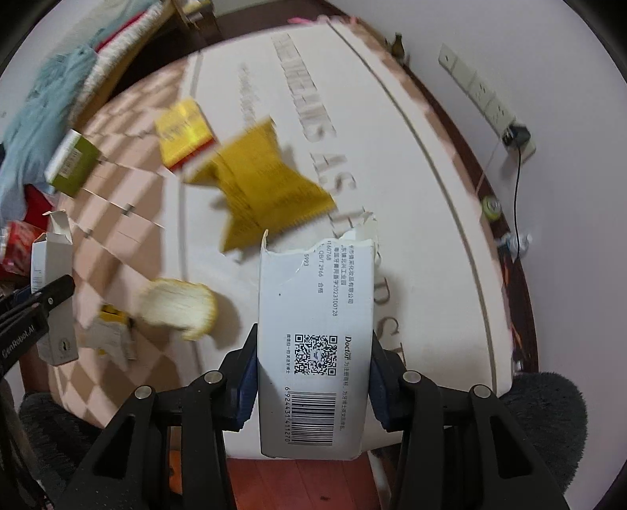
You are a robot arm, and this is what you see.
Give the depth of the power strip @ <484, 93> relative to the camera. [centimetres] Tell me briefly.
The camera is separated from the power strip @ <484, 93> by 41.7 cm.
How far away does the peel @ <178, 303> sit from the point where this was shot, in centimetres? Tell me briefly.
The z-distance from the camera to the peel @ <178, 303> is 16.2 cm.
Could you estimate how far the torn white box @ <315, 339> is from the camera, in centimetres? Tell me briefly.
The distance between the lens and the torn white box @ <315, 339> is 9.1 cm.
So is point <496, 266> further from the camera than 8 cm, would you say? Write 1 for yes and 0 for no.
1
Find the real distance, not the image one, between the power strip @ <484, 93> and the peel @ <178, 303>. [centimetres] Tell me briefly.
The vector from the power strip @ <484, 93> to the peel @ <178, 303> has a length of 76.5 cm.
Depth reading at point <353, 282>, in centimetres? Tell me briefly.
Along the camera's viewing axis, point <353, 282> is 9.5 cm out.
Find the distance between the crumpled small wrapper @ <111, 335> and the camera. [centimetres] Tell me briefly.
From the viewpoint of this photo, the crumpled small wrapper @ <111, 335> is 16.0 cm away.
